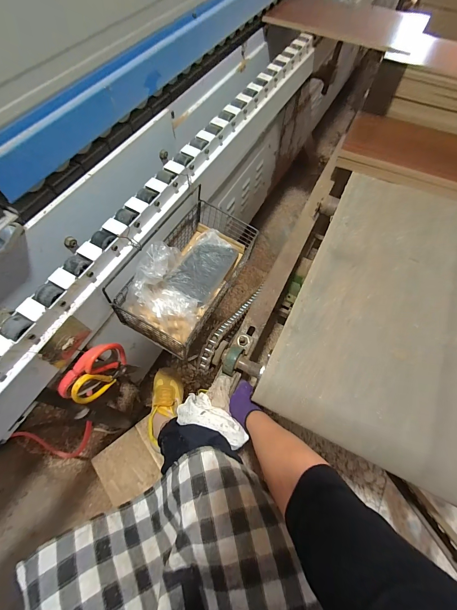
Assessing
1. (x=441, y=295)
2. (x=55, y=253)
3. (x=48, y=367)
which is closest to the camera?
(x=48, y=367)

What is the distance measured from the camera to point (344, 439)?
1.560 feet

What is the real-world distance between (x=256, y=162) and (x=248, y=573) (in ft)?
4.07

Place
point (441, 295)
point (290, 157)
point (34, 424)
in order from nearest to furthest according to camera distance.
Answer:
point (441, 295) → point (34, 424) → point (290, 157)

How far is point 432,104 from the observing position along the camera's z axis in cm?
84.6

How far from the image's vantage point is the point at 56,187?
421mm

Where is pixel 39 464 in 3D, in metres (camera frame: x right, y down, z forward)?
(-0.711, 0.598, 1.026)

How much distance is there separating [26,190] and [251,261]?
46.87 inches

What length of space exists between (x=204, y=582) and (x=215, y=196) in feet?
2.97

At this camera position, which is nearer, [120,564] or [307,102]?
[120,564]

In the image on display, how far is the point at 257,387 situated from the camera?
521 mm

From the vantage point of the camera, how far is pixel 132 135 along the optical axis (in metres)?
0.50

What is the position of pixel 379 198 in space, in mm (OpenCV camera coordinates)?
(413, -291, 748)

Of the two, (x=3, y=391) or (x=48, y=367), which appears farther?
(x=48, y=367)

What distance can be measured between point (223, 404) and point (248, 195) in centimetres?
93.8

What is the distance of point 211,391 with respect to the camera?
0.58 meters

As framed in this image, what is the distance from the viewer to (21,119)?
0.34 meters

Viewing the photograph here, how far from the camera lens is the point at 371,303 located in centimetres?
59.1

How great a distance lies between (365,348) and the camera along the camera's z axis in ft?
1.76

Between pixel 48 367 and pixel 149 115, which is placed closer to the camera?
pixel 48 367

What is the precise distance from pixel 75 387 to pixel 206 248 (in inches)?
12.56

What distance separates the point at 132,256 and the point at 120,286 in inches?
1.97

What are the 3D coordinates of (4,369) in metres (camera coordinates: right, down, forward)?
(-0.253, 0.073, 0.308)
